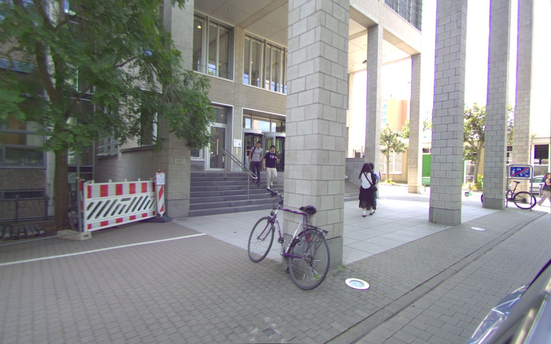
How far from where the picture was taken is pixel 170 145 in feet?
26.1

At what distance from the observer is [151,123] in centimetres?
684

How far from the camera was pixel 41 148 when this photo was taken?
4026mm

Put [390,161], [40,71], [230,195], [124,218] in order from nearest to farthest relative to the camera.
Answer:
[40,71] → [124,218] → [230,195] → [390,161]

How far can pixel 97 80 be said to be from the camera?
4513mm

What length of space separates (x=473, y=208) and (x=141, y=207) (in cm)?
1201

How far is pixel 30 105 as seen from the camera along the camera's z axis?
4179 mm

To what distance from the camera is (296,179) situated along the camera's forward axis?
4.11m

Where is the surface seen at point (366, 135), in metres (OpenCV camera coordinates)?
(5.10, -1.74, 15.43)

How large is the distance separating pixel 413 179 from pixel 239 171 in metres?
11.9

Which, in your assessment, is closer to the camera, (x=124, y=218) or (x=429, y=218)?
(x=124, y=218)

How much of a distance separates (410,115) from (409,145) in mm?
1897

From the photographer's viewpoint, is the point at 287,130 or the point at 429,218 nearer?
the point at 287,130

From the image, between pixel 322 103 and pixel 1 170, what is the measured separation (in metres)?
12.2

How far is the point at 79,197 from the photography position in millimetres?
5666

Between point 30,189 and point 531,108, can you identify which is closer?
point 30,189

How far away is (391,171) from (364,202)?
1181 inches

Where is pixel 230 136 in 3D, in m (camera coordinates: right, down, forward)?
(-2.26, -1.73, 15.70)

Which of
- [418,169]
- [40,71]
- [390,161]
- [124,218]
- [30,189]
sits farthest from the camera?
[390,161]

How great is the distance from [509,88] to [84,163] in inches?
843

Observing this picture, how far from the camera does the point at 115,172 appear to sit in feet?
42.3

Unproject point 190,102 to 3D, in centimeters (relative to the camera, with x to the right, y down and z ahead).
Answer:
(-174, -135, 608)

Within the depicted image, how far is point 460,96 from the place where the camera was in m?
7.42
